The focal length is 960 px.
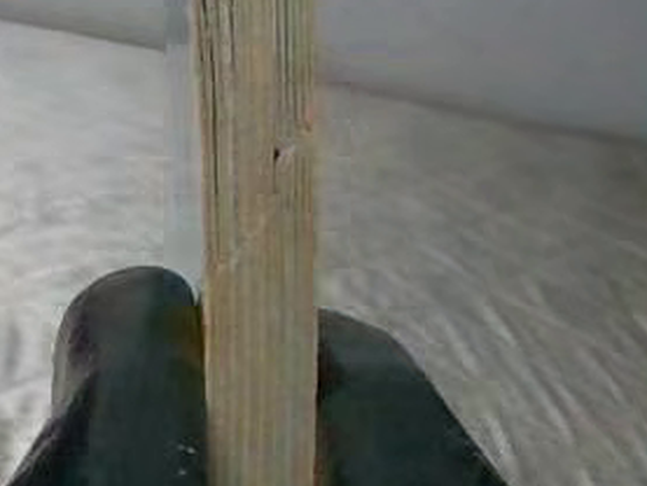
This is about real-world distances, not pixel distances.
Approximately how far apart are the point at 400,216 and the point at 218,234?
1.09 m

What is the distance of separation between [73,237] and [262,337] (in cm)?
86.9

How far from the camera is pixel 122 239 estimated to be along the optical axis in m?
0.93

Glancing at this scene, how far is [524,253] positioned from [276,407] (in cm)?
111.2

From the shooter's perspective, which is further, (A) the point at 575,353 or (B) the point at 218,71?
(A) the point at 575,353

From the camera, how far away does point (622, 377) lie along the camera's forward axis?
3.194 feet

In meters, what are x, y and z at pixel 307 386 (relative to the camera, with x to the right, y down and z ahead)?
(-0.001, 0.010, 0.070)

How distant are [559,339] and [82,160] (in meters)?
0.54

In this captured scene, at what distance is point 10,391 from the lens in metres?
0.69

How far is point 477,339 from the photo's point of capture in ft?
3.13

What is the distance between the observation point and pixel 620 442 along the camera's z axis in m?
0.88

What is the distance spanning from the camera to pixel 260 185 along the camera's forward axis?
0.07m

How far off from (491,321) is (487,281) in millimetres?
84

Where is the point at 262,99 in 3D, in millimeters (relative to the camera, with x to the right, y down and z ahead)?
(-5, -11, 72)

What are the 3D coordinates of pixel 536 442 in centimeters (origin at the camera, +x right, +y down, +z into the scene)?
(17.5, 16.8, 83.7)

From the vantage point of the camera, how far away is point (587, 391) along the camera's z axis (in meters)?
0.93

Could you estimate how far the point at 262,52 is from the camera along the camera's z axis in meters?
0.07

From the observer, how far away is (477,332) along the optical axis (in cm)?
96.8

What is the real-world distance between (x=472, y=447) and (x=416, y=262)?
39.18 inches
